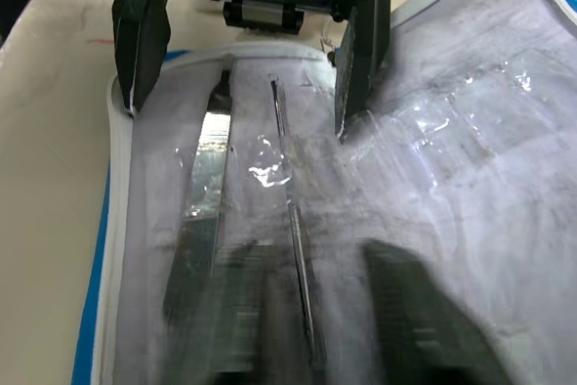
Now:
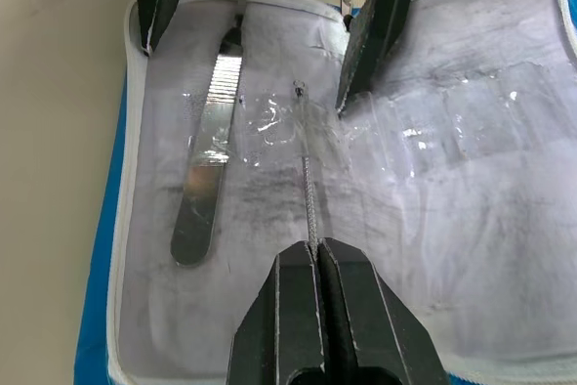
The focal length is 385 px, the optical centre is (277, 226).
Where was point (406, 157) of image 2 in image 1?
[424, 168]
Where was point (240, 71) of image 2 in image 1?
[230, 120]
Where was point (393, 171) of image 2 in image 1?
[413, 185]
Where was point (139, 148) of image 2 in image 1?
[127, 208]
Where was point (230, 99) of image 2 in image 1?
[221, 147]
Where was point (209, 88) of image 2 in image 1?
[198, 140]
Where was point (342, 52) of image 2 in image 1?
[332, 85]
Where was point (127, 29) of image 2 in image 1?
[110, 98]
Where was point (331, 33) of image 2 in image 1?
[317, 71]
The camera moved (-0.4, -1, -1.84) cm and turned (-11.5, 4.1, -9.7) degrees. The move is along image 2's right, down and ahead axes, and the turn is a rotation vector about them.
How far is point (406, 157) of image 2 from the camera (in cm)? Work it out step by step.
In image 1: (424, 168)
Lens distortion: small
With the camera's turn undone = (424, 168) rotated by (11.5, -4.1, 9.7) degrees = (413, 113)
Disparity in y = 113 - 157 = -44 px
Pixels from centre = 113 - 226 = -113 px
Depth = (focal length * move down - pixels from centre * move ahead) / disparity = (385 * (-1) - (-113) * (-1.84)) / (-44) = (-385 - 207.92) / (-44) = -592.92 / (-44) = 13.5 cm
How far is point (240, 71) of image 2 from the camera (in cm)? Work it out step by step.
In image 1: (230, 120)
Lens distortion: small
With the camera's turn undone = (230, 120) rotated by (11.5, -4.1, 9.7) degrees = (224, 20)
Disparity in y = 20 - 71 = -51 px
Pixels from centre = 20 - 226 = -206 px
Depth = (focal length * move down - pixels from centre * move ahead) / disparity = (385 * (-1) - (-206) * (-1.84)) / (-51) = (-385 - 379.04) / (-51) = -764.04 / (-51) = 15.0 cm
